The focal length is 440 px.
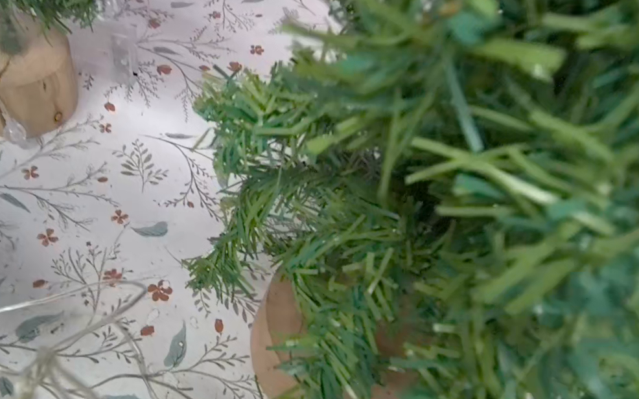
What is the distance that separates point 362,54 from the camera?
0.109 m

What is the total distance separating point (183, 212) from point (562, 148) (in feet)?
0.916

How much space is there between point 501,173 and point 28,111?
34.6 centimetres

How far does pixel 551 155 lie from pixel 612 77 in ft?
0.051

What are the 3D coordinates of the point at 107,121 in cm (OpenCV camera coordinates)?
(-19.1, -6.7, 36.5)

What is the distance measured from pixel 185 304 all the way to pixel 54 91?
0.199 meters

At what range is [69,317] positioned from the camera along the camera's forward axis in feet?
0.839

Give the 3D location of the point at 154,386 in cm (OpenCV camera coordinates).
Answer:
(-10.3, 11.1, 25.1)

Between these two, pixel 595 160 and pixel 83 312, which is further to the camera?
pixel 83 312

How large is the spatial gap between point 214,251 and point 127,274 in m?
0.079

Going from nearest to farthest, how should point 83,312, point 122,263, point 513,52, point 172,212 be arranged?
1. point 513,52
2. point 83,312
3. point 122,263
4. point 172,212

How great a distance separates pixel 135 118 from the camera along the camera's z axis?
14.83 inches

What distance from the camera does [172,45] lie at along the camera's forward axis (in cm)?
45.4

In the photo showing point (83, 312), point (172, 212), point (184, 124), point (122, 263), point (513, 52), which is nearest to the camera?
point (513, 52)

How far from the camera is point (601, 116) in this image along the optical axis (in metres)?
0.105

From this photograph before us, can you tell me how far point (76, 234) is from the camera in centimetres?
29.2

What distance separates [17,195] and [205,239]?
0.152 meters

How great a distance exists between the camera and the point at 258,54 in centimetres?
48.5

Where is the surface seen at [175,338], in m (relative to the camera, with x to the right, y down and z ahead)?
(-0.097, 0.088, 0.274)

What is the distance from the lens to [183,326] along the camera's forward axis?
28.1 cm

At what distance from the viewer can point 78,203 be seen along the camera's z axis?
0.308 meters

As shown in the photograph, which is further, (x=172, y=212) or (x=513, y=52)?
(x=172, y=212)
